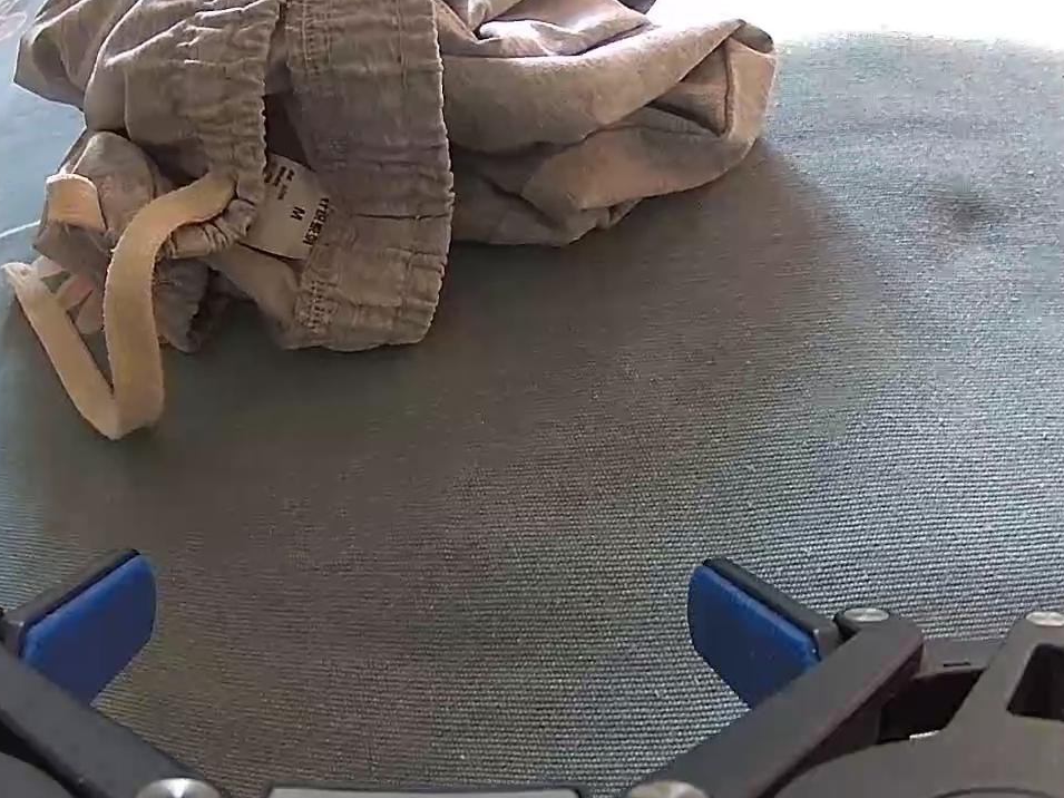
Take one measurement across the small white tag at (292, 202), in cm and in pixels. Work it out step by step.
True span ≈ 2.8 cm
Opposite edges: (277, 254), (303, 167)
Span in the image = √((303 − 277)² + (254 − 167)²) = 91 px
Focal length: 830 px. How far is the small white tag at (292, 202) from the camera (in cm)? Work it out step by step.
Depth = focal length × true span ÷ span in the image = 830 × 2.8 ÷ 91 = 25.5 cm
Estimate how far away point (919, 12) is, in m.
0.294
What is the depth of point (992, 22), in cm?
28.0
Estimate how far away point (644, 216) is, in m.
0.265
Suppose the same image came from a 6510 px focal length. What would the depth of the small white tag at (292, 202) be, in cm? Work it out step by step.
Depth = focal length × true span ÷ span in the image = 6510 × 2.8 ÷ 91 = 200.3 cm
